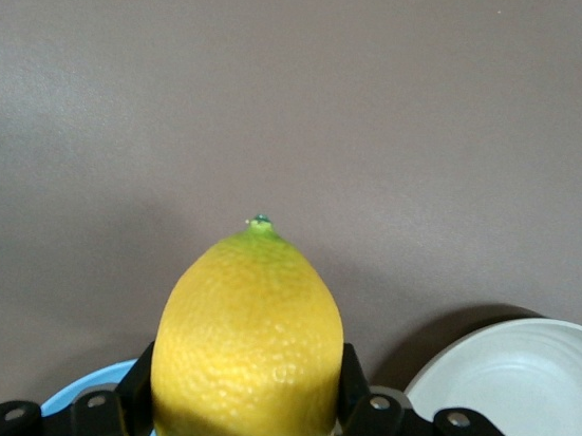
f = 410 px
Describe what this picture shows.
A lemon stands upright between the black fingers of a gripper, with part of a blue round object on the left and a white round dish on the right, against a plain grey surface.

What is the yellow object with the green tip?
It is a lemon.

Tell me the distance from the viewpoint to point x=17, y=115. In metres, please. Just the number.
0.229

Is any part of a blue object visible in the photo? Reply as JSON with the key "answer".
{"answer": "yes"}

How far away does point x=303, y=265 sit from the point where this was shot (metres)? Just the number.
0.130

Estimate the distance from the camera to the lemon near x=246, y=352. In metres, please. Just the number.
0.106

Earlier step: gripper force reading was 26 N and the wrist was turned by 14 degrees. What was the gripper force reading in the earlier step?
The gripper force reading was 26 N.

